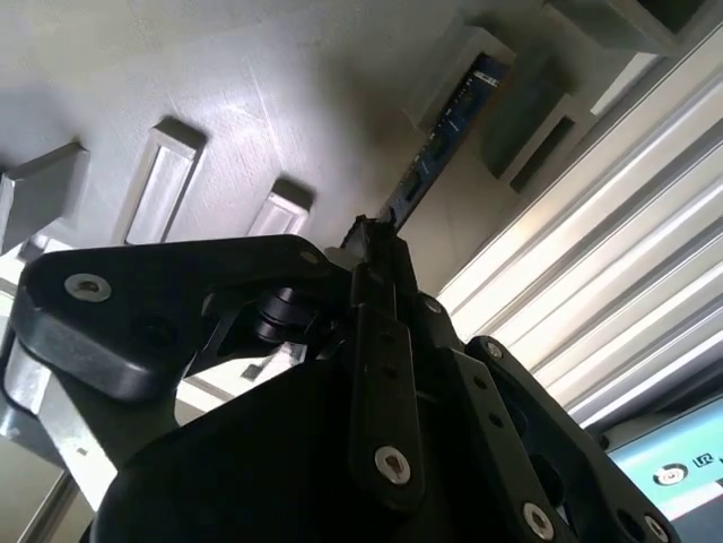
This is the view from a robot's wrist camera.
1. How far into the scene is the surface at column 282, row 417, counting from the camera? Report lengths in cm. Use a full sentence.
The estimated depth of the surface at column 282, row 417 from the camera is 7.2 cm.
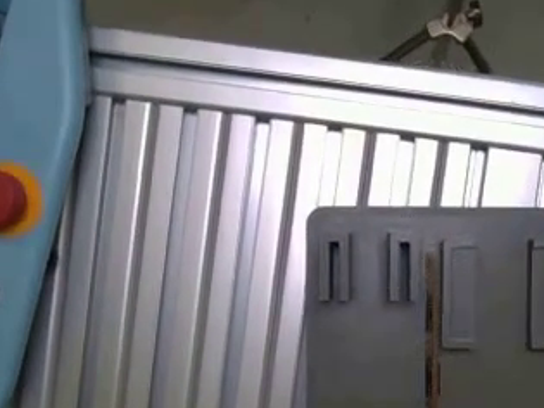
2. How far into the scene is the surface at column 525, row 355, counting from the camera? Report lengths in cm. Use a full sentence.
The estimated depth of the surface at column 525, row 355 from the camera is 34.6 cm.
